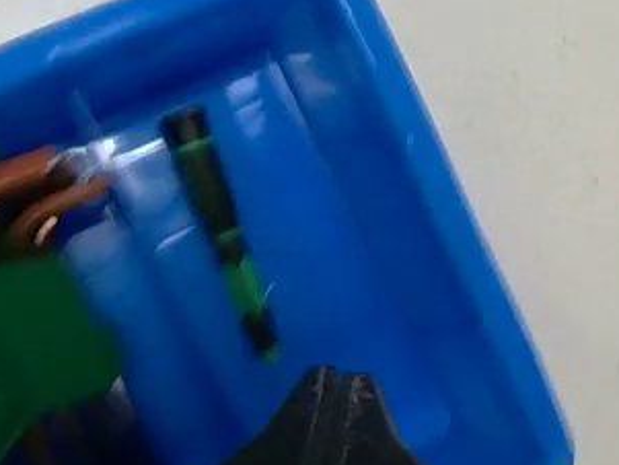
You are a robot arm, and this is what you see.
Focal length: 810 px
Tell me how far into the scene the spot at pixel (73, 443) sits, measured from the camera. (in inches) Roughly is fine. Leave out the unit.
11
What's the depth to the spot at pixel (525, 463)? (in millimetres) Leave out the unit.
272
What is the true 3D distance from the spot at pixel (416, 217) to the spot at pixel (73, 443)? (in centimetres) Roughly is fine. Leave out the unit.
14
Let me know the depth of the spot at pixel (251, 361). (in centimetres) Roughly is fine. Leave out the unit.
32
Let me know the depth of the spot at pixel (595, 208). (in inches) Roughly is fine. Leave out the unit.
15
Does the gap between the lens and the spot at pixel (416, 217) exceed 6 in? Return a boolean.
True
